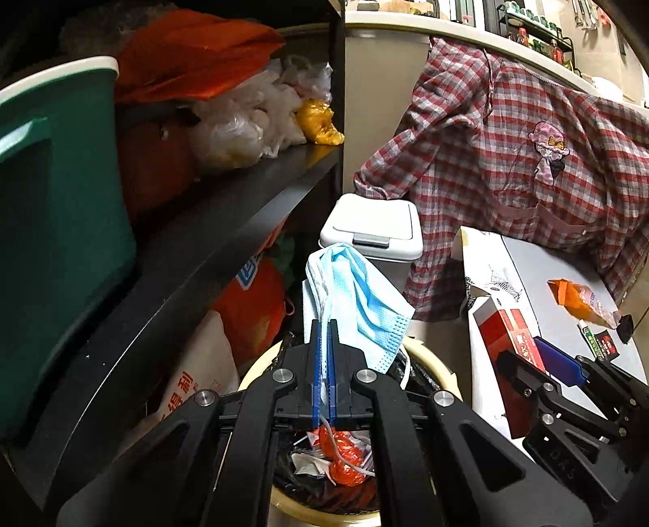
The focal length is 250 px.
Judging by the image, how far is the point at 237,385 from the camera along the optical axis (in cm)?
33.4

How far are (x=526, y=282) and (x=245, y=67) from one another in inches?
23.82

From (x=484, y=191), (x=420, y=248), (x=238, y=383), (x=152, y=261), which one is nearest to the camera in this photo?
(x=152, y=261)

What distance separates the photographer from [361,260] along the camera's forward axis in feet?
0.509

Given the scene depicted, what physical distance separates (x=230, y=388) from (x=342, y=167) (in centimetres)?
55.3

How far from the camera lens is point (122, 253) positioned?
134 mm

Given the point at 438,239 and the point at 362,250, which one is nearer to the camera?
the point at 362,250

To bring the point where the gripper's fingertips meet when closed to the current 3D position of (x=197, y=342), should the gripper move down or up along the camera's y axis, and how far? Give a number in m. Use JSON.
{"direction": "down", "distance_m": 0.061}

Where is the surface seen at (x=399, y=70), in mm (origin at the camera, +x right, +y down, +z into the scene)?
(172, -446, 431)

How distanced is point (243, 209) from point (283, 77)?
46.1cm

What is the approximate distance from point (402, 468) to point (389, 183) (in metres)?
0.598

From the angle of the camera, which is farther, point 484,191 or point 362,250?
point 484,191

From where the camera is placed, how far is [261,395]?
2.67 inches

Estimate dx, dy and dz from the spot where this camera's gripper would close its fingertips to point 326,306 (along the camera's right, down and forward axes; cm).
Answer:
(0.1, -1.2, 0.3)

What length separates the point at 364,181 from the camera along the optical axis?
0.578 metres

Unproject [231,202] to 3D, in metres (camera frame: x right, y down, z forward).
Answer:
(-0.105, -0.068, 0.261)

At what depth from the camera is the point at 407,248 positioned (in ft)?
1.378

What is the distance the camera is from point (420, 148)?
0.496 metres

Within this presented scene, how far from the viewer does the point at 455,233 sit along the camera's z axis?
24.41 inches

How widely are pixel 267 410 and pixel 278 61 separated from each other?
0.674 meters

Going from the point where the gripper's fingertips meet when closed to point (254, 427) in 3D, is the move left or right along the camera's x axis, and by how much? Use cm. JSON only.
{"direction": "left", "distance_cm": 1.8}

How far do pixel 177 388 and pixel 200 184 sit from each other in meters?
0.274

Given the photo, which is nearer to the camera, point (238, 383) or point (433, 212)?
point (238, 383)

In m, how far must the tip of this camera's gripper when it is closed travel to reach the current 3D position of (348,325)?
0.014

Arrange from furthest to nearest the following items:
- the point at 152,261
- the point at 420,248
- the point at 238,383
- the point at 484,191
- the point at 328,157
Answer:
the point at 484,191
the point at 328,157
the point at 420,248
the point at 238,383
the point at 152,261

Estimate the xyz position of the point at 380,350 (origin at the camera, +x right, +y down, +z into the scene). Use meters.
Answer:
(0.032, 0.050, 0.137)

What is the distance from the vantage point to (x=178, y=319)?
14.9 cm
